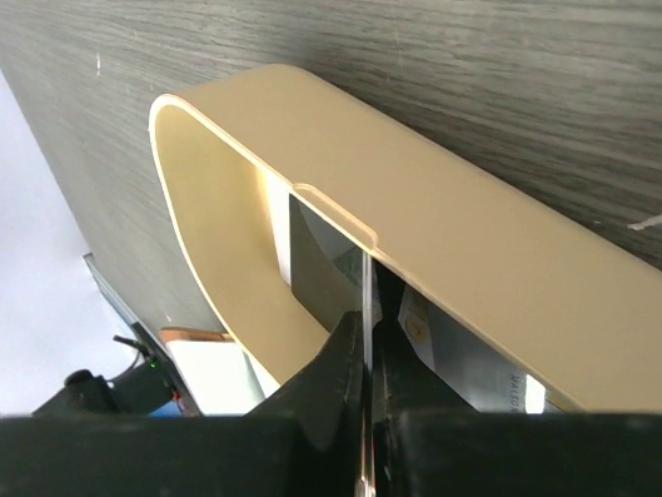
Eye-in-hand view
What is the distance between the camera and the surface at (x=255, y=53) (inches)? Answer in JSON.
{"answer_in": 7.5}

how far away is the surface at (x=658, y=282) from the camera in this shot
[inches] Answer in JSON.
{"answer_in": 3.7}

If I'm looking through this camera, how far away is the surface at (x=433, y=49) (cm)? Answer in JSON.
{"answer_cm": 12.4}

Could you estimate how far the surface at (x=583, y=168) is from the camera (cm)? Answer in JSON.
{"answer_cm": 10.6}

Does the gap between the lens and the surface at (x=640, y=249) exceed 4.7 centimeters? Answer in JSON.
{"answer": true}

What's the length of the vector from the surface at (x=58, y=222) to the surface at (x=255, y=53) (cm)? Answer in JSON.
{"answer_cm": 79.1}

